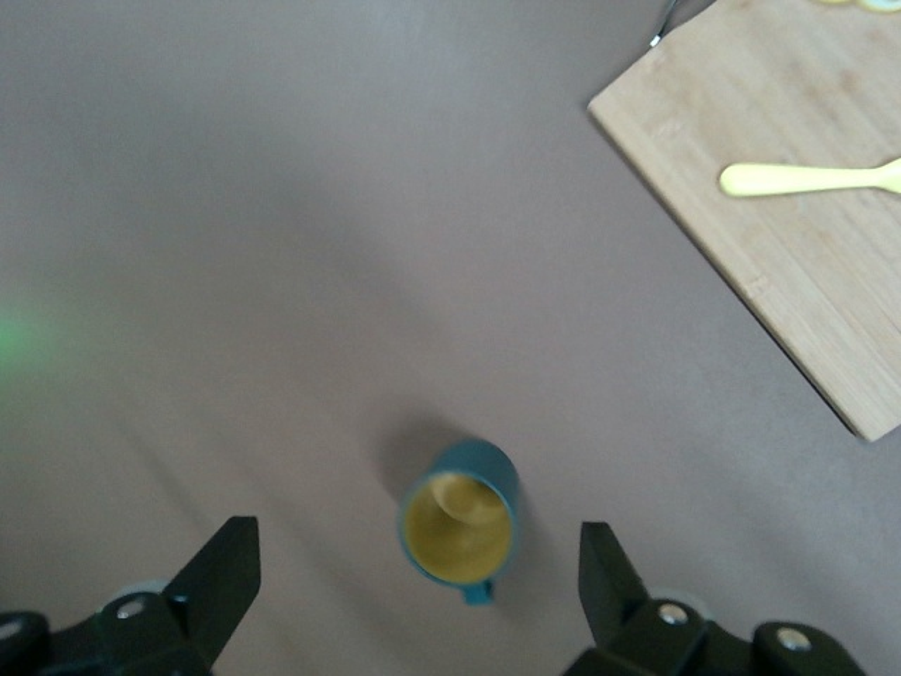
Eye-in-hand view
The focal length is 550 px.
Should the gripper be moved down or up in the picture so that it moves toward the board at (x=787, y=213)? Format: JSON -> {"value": "up"}
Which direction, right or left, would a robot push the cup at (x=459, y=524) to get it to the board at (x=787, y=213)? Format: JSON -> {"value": "right"}
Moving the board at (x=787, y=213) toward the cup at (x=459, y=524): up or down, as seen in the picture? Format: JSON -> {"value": "down"}
